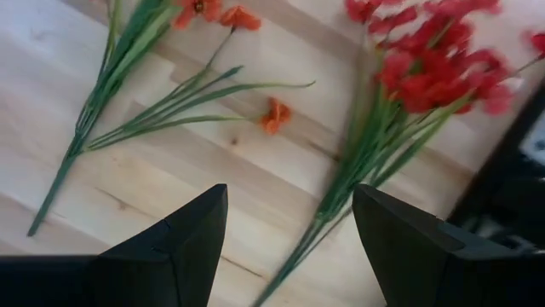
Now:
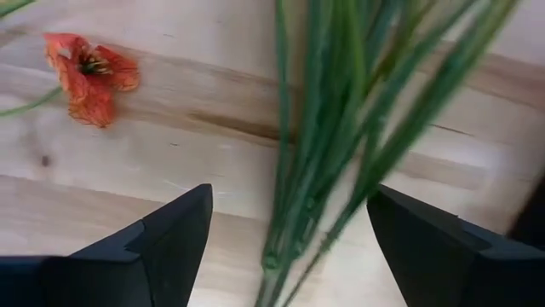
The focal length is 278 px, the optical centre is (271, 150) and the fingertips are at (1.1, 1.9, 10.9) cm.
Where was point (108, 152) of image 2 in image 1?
[263, 146]
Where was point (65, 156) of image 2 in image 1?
[243, 142]
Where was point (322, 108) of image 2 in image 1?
[363, 152]
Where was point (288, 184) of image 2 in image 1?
[334, 182]
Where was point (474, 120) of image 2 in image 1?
[413, 173]
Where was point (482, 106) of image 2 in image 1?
[419, 167]
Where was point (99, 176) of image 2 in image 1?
[254, 155]
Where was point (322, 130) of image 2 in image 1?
[359, 162]
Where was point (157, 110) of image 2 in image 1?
[291, 134]
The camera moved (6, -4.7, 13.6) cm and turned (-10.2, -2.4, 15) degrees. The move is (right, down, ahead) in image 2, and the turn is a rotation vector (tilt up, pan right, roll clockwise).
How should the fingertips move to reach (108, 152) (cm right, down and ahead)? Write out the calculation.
In image 1: (263, 146)
Lens distortion: small
With the camera's turn undone = (263, 146) rotated by (10.2, 2.4, -15) degrees = (267, 97)
Parallax in x = 267 - 108 = 159 px
Pixels from centre = 267 - 271 = -4 px
Depth = (focal length * move right - pixels from centre * move ahead) / parallax = (278 * 6 - (-4) * 13.6) / 159 = (1668 - (-54.4)) / 159 = 1722.4 / 159 = 10.8 cm
Right of the camera = (x - centre x) * depth / focal length = (108 - 271) * 10.8 / 278 = -6.3 cm
Down from the camera = (y - centre y) * depth / focal length = (152 - 150) * 10.8 / 278 = 0.1 cm
Offset = (right, down, depth) - fingertips = (-6.3, 0.1, 10.8) - (1.1, 1.9, 10.9) = (-7.4, -1.8, -0.1) cm
Would closing now pinch that exact spot? no
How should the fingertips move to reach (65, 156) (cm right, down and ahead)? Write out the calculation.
In image 1: (243, 142)
Lens distortion: small
With the camera's turn undone = (243, 142) rotated by (10.2, 2.4, -15) degrees = (247, 99)
Parallax in x = 247 - 65 = 182 px
Pixels from centre = 247 - 271 = -24 px
Depth = (focal length * move right - pixels from centre * move ahead) / parallax = (278 * 6 - (-24) * 13.6) / 182 = (1668 - (-326.4)) / 182 = 1994.4 / 182 = 11.0 cm
Right of the camera ≈ -8.3 cm
Down from the camera ≈ 0.2 cm
Offset = (right, down, depth) - fingertips = (-8.3, 0.2, 11.0) - (1.1, 1.9, 10.9) = (-9.4, -1.7, 0.1) cm
Would closing now pinch that exact spot? no
